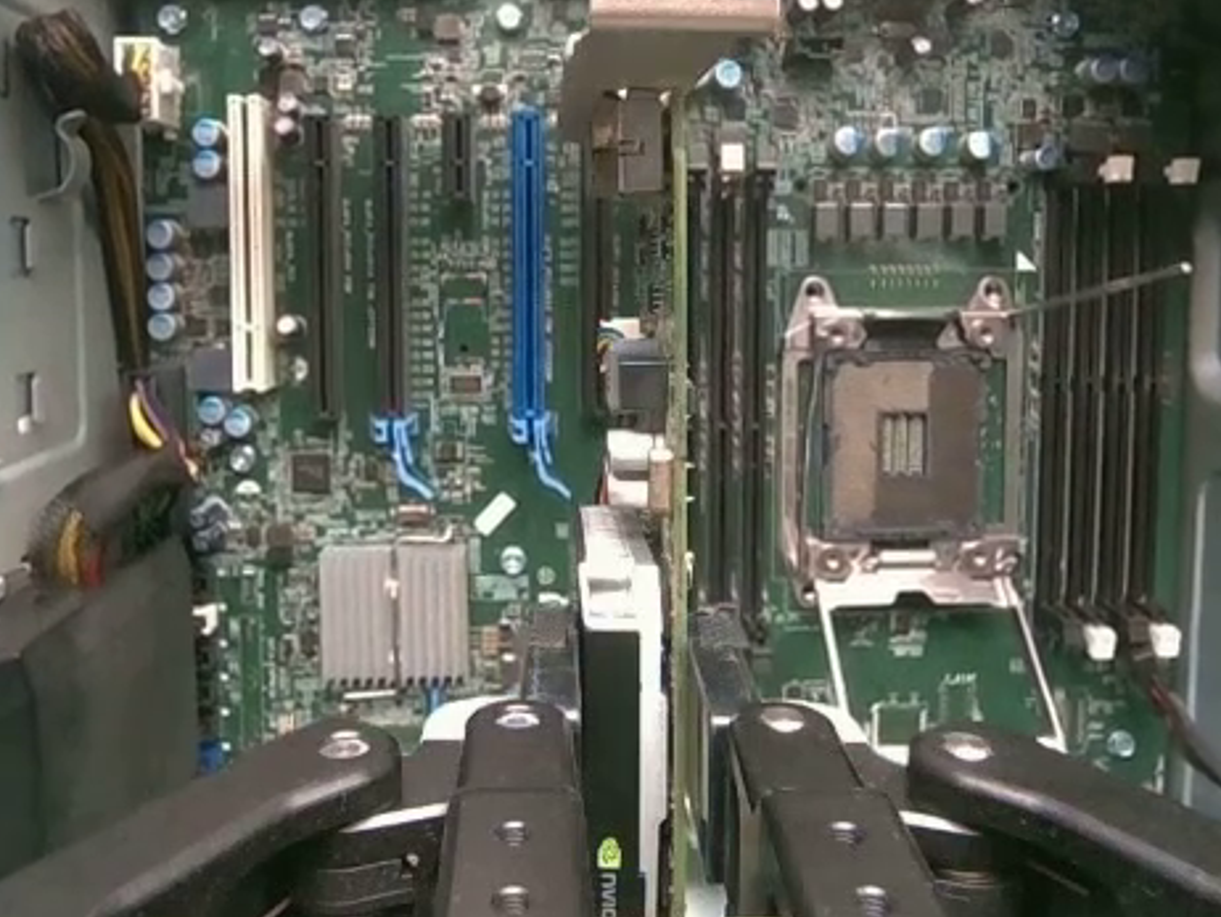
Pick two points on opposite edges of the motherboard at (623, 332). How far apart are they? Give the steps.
True size ≈ 31.8 cm
Endpoints: (148, 322), (1183, 345)
Apparent size = √((1183 − 148)² + (345 − 322)²) = 1035 px
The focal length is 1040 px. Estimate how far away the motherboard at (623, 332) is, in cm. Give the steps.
Depth = focal length × true size ÷ apparent size = 1040 × 31.8 ÷ 1035 = 32.0 cm
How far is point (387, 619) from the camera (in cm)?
31.5
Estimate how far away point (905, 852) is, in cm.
8.0
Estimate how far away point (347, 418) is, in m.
0.316
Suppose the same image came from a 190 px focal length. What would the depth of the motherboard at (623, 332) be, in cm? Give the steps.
Depth = focal length × true size ÷ apparent size = 190 × 31.8 ÷ 1035 = 5.8 cm
